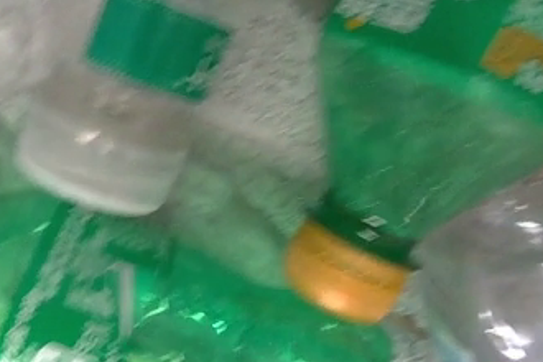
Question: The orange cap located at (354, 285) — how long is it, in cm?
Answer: Approx. 2.8 cm

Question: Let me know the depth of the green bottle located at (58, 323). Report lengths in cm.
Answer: Approx. 13.8 cm

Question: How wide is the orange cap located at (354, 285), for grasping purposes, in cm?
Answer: Approx. 1.7 cm

